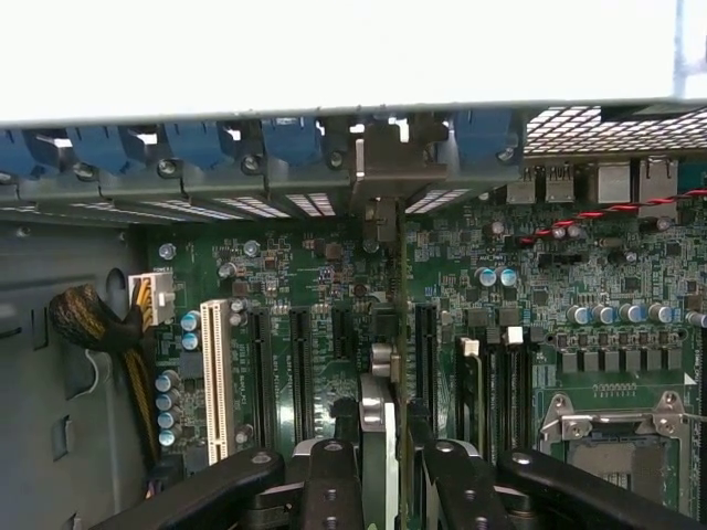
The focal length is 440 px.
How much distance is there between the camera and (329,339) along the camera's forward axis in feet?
0.71

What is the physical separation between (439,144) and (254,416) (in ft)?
0.55

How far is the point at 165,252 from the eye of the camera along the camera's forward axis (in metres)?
0.21

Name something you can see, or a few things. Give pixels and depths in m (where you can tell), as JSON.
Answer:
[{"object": "gpu", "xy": [377, 414]}, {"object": "processor socket", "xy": [618, 432], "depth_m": 0.216}, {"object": "motherboard", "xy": [322, 277], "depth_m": 0.214}, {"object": "blue latches", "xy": [293, 137], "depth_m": 0.091}]

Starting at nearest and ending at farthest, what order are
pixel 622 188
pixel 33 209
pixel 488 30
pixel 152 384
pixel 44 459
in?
1. pixel 488 30
2. pixel 33 209
3. pixel 44 459
4. pixel 622 188
5. pixel 152 384

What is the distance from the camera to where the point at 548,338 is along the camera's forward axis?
8.51 inches

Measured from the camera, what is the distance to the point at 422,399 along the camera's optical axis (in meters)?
0.21

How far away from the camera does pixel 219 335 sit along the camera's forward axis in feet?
0.66

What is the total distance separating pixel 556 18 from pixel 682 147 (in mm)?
152

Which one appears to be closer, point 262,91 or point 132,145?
point 262,91

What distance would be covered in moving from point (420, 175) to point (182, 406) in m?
0.18

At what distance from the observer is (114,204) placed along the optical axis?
121 millimetres

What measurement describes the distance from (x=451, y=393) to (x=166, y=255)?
156 millimetres

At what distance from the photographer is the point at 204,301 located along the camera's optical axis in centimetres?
21.4

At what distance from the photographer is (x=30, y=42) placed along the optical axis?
6.1 centimetres

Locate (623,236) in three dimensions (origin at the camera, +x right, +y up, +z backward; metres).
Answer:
(0.134, 0.017, -0.214)

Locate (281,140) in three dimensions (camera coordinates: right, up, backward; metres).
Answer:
(-0.015, 0.027, -0.092)

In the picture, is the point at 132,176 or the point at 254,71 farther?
the point at 132,176
